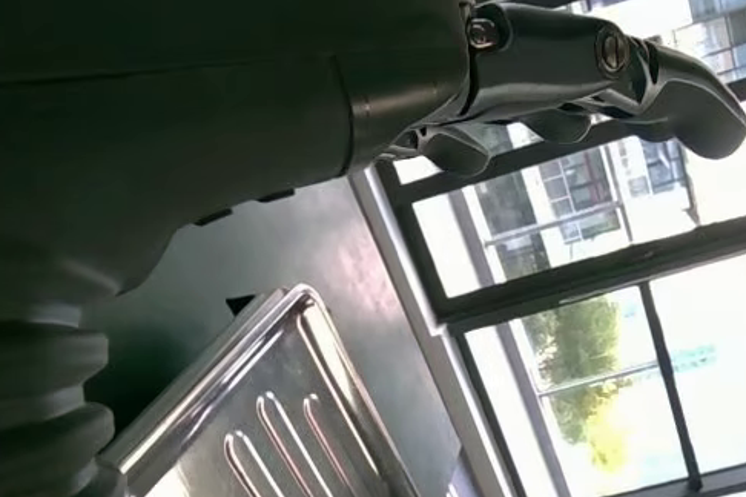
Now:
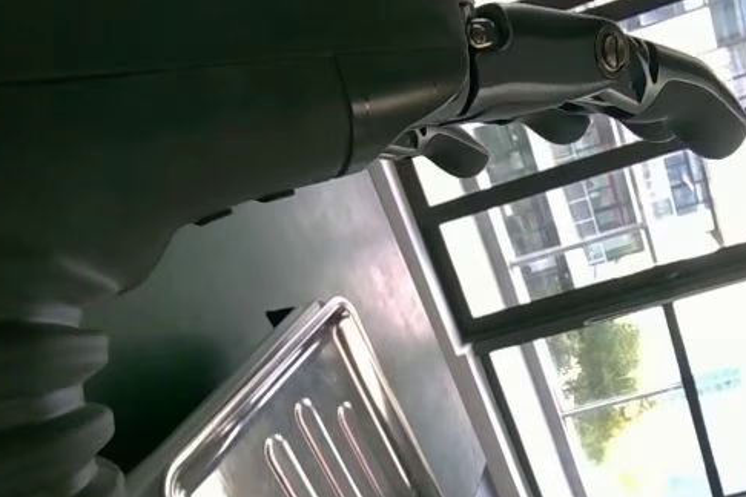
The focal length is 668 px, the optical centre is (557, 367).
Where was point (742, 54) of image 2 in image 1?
[717, 31]
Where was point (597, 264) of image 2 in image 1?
[573, 243]
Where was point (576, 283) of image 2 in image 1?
[552, 261]
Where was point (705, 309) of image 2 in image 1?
[681, 288]
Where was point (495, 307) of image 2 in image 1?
[470, 287]
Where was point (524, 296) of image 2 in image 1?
[499, 276]
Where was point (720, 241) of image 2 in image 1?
[696, 220]
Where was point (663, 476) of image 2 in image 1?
[640, 454]
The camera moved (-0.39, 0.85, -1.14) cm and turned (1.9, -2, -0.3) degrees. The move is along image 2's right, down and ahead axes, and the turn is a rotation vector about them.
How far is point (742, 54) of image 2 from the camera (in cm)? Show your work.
Same point in image 1: (717, 31)
Lens distortion: small
Without the rotation = (717, 31) rotated by (-1.9, 2, 0.3) degrees = (741, 56)
Parallax in y = 56 - 54 = 2 px, too small to triangulate
Depth by eye ≈ 263.8 cm
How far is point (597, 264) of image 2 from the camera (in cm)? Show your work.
Same point in image 1: (573, 243)
Lens distortion: small
Without the rotation = (573, 243) rotated by (-1.9, 2, 0.3) degrees = (597, 266)
Parallax in y = 266 - 264 = 2 px, too small to triangulate
Depth by eye ≈ 299.2 cm
